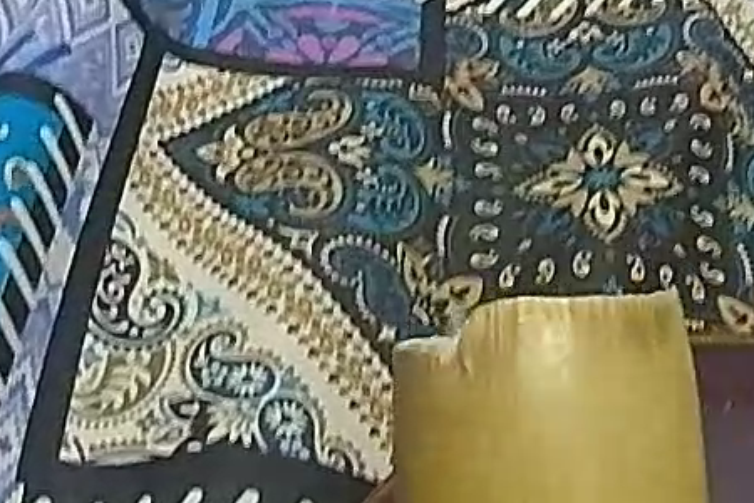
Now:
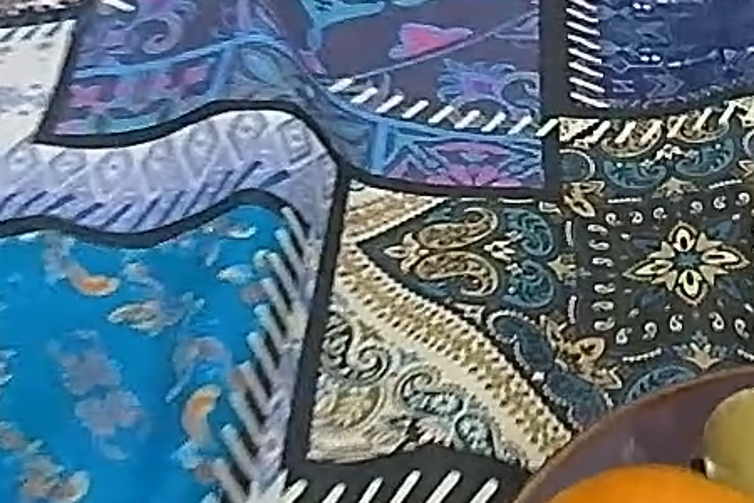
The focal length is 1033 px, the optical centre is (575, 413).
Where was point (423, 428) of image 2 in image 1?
[215, 417]
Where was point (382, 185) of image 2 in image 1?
[205, 61]
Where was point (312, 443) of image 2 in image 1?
[65, 437]
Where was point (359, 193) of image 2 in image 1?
[172, 73]
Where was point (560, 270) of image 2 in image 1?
[430, 180]
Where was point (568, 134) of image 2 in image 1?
[458, 1]
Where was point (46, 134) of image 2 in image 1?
out of view
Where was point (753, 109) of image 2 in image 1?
out of view
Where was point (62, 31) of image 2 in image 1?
out of view
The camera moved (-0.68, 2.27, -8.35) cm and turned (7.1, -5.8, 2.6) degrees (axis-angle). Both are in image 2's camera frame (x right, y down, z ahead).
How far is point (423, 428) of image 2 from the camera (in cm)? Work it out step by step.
In image 1: (215, 417)
Lens distortion: too large to triangulate
Estimated depth ≈ 26.9 cm
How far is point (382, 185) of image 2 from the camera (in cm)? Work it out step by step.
In image 1: (205, 61)
Lens distortion: too large to triangulate
Estimated depth ≈ 34.3 cm
